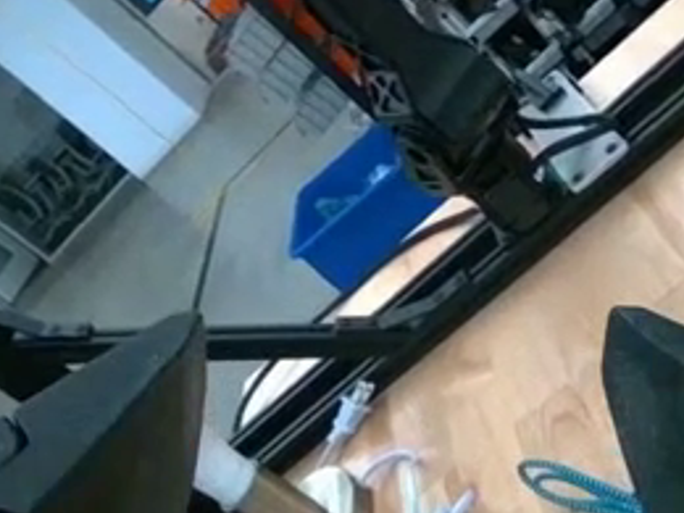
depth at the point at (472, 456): 54.4 cm
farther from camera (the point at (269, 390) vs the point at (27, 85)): The point at (27, 85)
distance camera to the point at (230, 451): 56.4 cm
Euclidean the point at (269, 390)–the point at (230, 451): 23.6 cm
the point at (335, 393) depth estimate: 69.3 cm
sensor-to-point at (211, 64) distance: 583.8 cm
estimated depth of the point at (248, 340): 65.4 cm
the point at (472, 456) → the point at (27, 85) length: 564.2 cm
